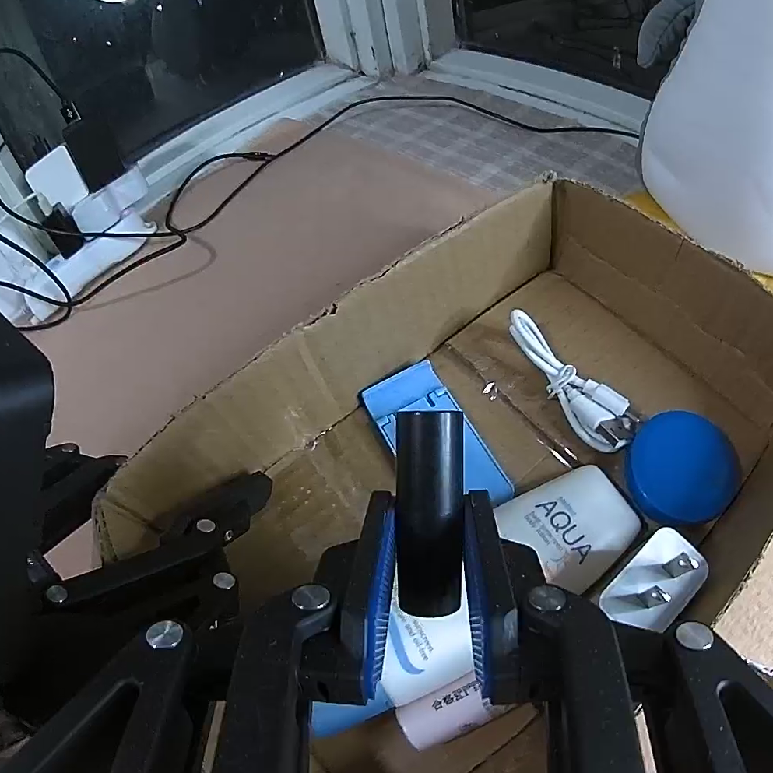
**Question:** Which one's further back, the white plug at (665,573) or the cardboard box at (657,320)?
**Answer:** the cardboard box

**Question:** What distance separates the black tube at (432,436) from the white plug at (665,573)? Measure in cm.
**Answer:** about 8.5 centimeters

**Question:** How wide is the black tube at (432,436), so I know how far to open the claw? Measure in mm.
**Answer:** about 16 millimeters

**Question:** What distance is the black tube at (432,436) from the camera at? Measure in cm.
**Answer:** about 11.5 centimeters

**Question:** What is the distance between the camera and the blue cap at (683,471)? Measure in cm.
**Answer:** about 17.0 centimeters

